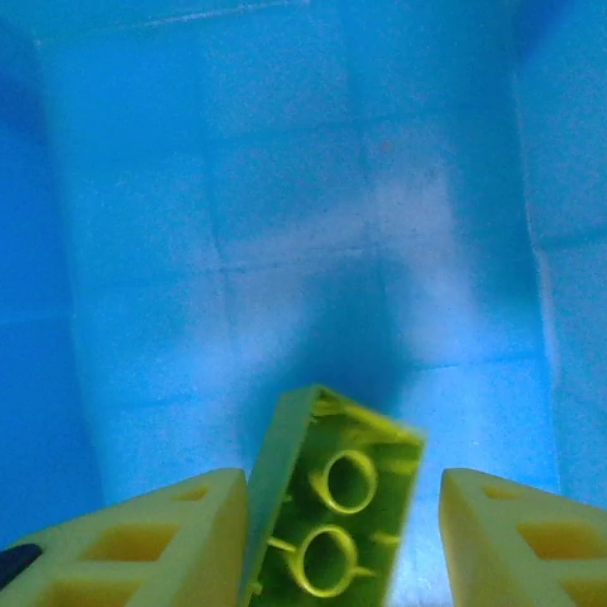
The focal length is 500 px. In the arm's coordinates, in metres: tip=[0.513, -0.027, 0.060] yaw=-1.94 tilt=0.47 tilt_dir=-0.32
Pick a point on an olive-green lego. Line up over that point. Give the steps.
Olive-green lego: at (328, 506)
Spot straight below the gripper: (344, 472)
Offset right in the image ≈ -0.003 m
Offset up in the image ≈ -0.006 m
Image right, in the arm's axes = (cos(yaw), sin(yaw)) = (cos(-1.94), sin(-1.94)) = (-0.361, -0.933)
Image up, in the arm's axes = (-sin(yaw), cos(yaw)) = (0.933, -0.361)
Move = offset right × image right + offset up × image up = -0.003 × (-0.361, -0.933) + (-0.006) × (0.933, -0.361) = (-0.005, 0.005) m
Target = tip + move = (0.513, -0.027) + (-0.005, 0.005) = (0.508, -0.022) m
Distance to move = √((-0.005)² + 0.005²) = 0.007 m
Already lined up (within 0.02 m)? 0.007 < 0.02, so yes
